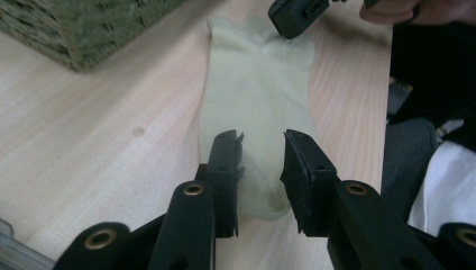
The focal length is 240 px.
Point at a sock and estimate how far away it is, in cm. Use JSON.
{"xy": [255, 101], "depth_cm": 17.1}
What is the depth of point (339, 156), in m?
0.17
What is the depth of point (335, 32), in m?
0.26
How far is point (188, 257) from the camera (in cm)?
4.9
